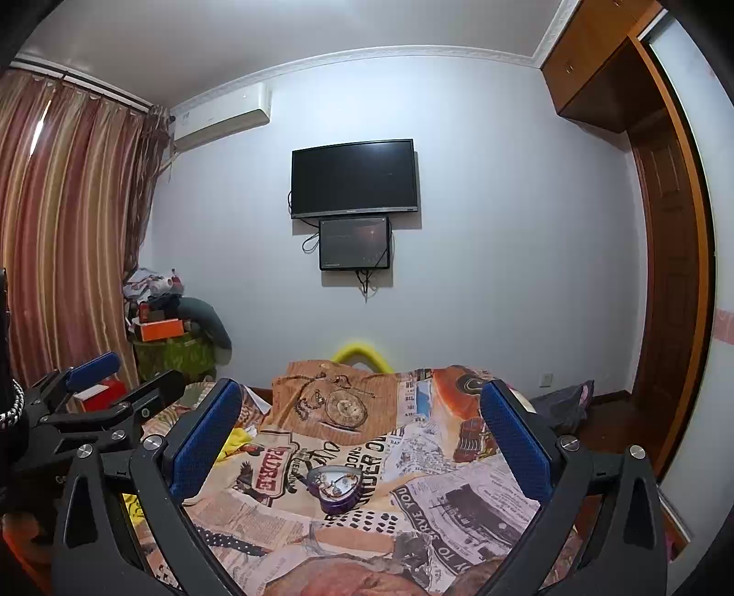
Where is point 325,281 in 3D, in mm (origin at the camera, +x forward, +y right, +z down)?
(1678, -191, -128)

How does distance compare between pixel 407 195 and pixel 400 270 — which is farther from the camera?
pixel 400 270

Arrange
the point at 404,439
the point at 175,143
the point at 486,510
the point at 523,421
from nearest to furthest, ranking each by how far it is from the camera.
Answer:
the point at 523,421 → the point at 486,510 → the point at 404,439 → the point at 175,143

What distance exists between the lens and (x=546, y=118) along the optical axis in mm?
1280

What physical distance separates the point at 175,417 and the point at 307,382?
0.625 meters

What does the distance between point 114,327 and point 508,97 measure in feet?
9.973

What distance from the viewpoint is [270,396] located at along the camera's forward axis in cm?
112.5

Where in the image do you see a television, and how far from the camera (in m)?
[354,178], 1.502 m

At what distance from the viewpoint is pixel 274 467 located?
485 mm

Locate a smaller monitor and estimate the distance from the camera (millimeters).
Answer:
[354,244], 1544 millimeters

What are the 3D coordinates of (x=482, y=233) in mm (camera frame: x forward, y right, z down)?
(1482, 719, -400)

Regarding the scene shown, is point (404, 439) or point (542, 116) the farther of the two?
point (542, 116)

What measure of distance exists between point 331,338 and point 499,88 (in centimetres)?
203.5

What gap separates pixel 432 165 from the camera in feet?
4.864

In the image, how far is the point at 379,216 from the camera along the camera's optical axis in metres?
1.515

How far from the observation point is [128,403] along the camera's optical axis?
10.0 cm

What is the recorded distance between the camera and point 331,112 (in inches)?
60.54

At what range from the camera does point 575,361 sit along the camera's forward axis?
145.4 centimetres

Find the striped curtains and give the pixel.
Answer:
(69,229)

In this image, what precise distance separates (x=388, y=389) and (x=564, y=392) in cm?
121.3
